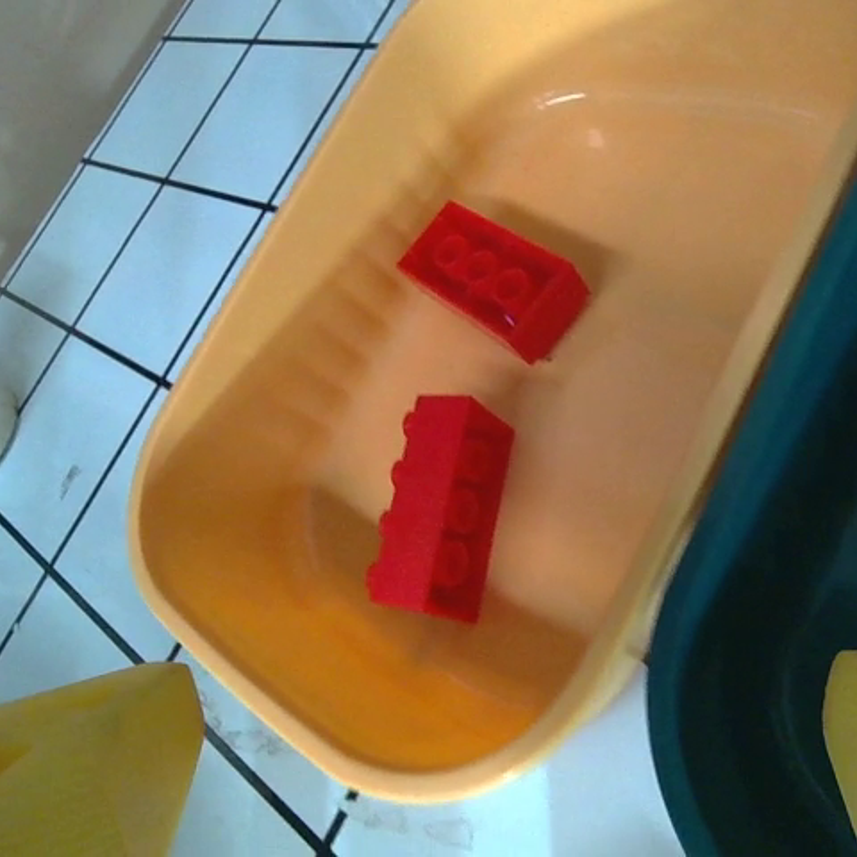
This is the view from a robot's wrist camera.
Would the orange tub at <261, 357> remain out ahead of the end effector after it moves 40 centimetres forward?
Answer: No.
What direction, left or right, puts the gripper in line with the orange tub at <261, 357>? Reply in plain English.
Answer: I'm going with left.
